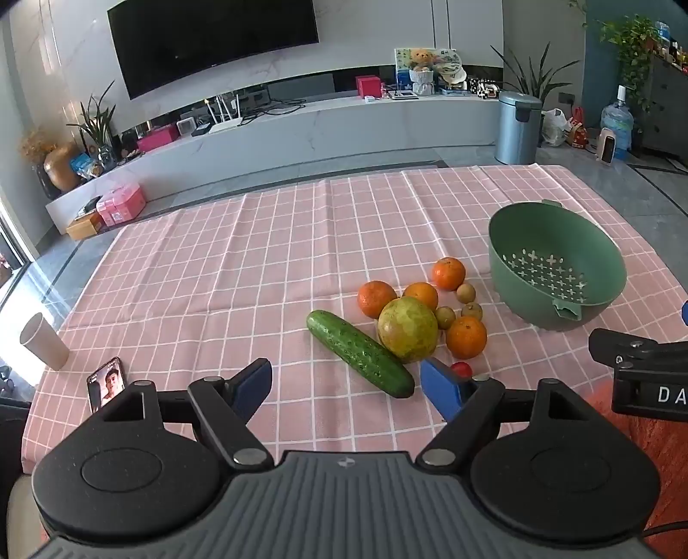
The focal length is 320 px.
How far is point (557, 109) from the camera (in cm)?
159.3
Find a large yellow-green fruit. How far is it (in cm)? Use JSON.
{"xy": [407, 329], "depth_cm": 30.7}
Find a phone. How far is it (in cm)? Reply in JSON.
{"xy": [108, 383], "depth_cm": 34.3}
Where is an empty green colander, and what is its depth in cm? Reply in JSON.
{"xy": [555, 269], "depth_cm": 40.8}
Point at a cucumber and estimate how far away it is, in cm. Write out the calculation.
Position in the image: (359, 353)
Endpoints: (350, 367), (372, 339)
Size in pixels = √((372 - 350)² + (367 - 339)²) = 36 px
Physical size ≈ 3.7 cm
Depth = focal length · physical size / size in pixels = 320 · 3.7 / 36 = 32.9 cm
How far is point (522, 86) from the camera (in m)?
1.543
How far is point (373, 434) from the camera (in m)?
0.287
